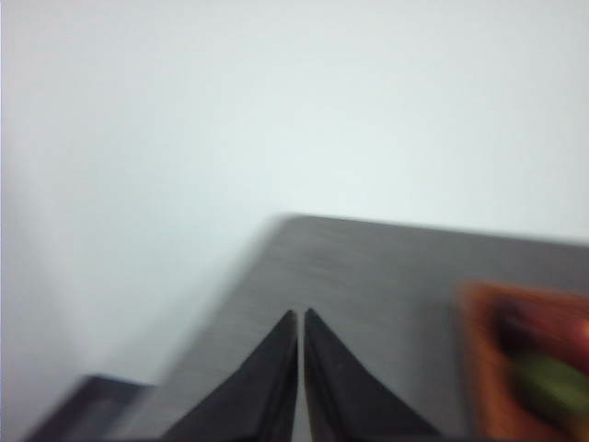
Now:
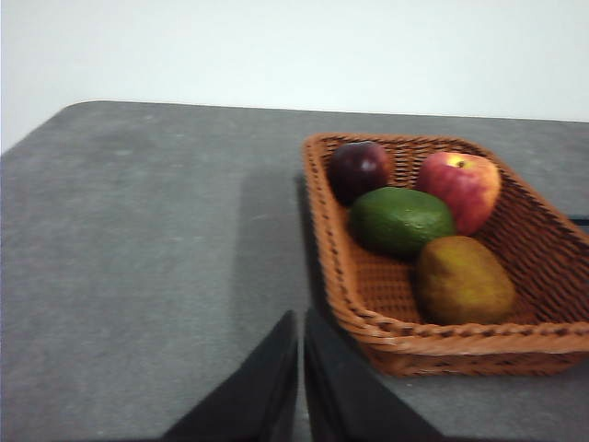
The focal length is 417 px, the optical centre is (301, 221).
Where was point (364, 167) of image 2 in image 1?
[525, 328]
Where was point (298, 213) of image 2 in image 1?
[463, 351]
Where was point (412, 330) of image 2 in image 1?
out of view
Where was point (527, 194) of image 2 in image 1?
out of view
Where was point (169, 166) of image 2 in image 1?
[359, 288]
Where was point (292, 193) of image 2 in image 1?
[458, 329]
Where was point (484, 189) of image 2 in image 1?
out of view
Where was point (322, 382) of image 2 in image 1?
on the gripper
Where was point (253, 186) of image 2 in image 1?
[425, 317]
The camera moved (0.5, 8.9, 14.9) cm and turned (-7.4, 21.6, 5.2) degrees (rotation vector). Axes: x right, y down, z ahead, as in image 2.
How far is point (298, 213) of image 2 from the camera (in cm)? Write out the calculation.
Same point in image 1: (463, 351)
Lens distortion: small
Corrected for the turn = (463, 351) rotated by (7.4, -21.6, -5.2) degrees = (304, 280)
Disparity in y = 280 - 213 = 67 px
Pixels from centre = 280 - 221 = 59 px
Depth = (focal length * move down - pixels from centre * move ahead) / disparity = (417 * 8.9 - 59 * 14.9) / 67 = (3711.3 - 879.1) / 67 = 2832.2 / 67 = 42.3 cm
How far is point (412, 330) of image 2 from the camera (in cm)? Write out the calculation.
Same point in image 1: out of view, so can't triangulate
Depth: about 21.7 cm
